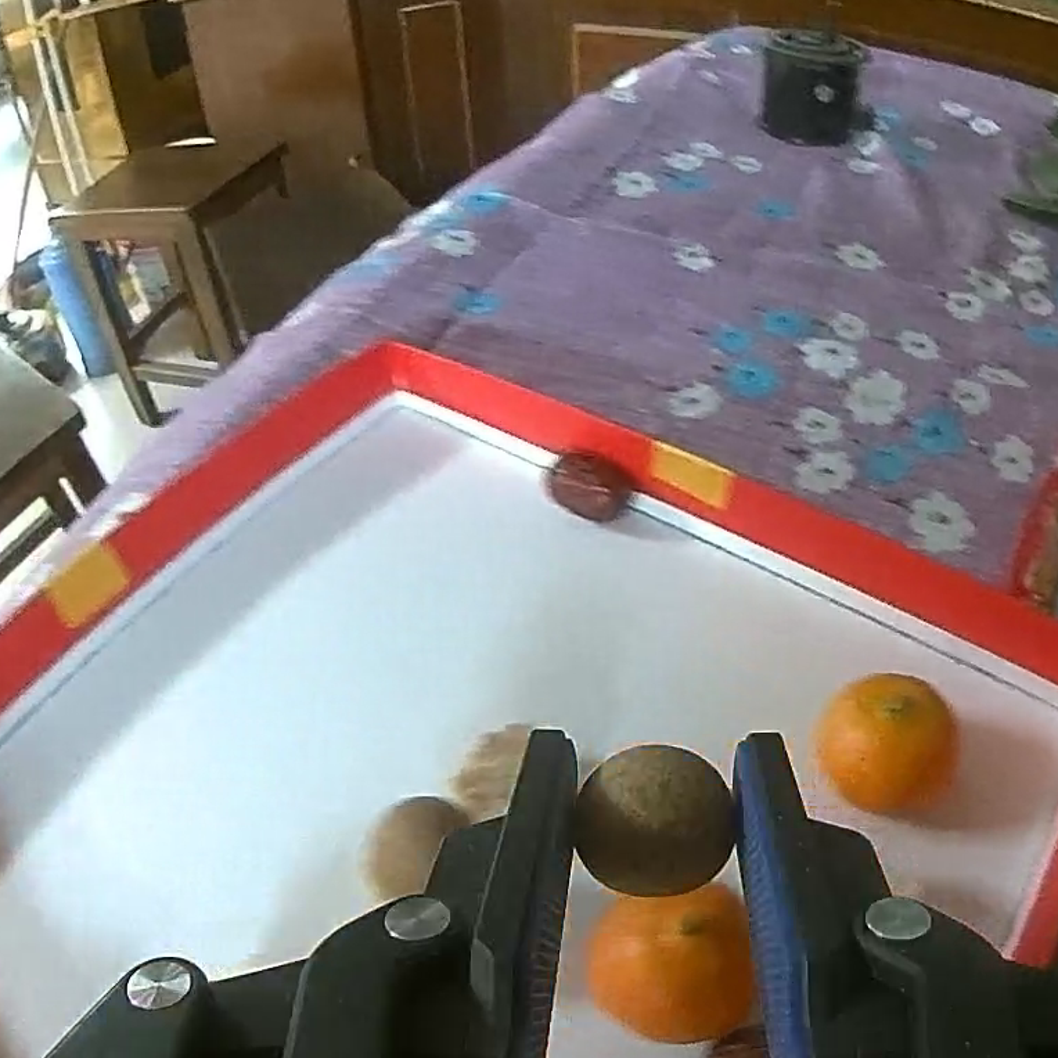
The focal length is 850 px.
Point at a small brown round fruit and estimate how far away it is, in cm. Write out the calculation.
Position in the image: (657, 831)
Edges: (653, 745), (653, 895)
Apparent size = 895 - 745 = 150 px
True size ≈ 2.1 cm
Distance = focal length · true size / apparent size = 850 · 2.1 / 150 = 11.9 cm
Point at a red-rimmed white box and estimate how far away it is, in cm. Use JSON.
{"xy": [164, 756], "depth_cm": 20.0}
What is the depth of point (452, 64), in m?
1.299
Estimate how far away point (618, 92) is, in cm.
50.7
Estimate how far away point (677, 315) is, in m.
0.348
